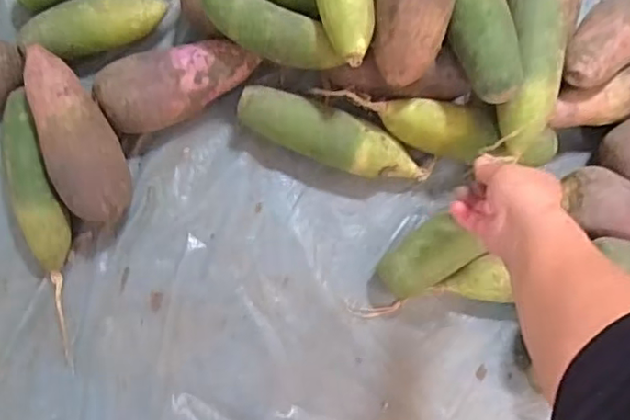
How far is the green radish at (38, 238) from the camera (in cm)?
62.4
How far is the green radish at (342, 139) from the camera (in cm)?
63.8
